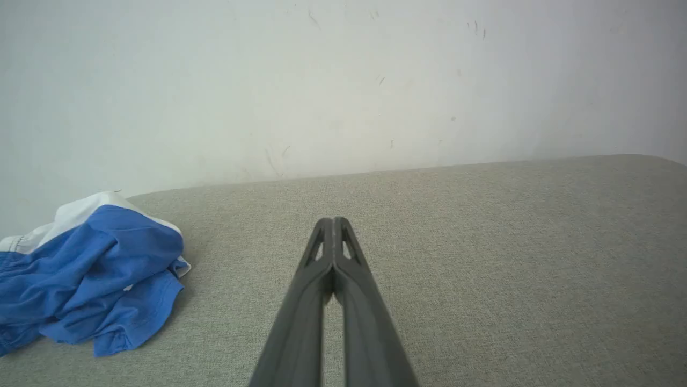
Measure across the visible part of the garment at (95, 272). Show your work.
Physical span ≈ 14.6 cm
Edges: (95, 194), (95, 355)
Span in pixels = 355 − 194 = 161 px
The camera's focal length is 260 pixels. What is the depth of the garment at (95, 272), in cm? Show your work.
Depth = focal length × physical span ÷ span in pixels = 260 × 14.6 ÷ 161 = 23.6 cm
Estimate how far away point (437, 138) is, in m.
0.580
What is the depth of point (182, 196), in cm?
42.7
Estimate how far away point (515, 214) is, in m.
0.318
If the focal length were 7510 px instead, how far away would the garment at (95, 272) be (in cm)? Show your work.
Depth = focal length × physical span ÷ span in pixels = 7510 × 14.6 ÷ 161 = 681.0 cm
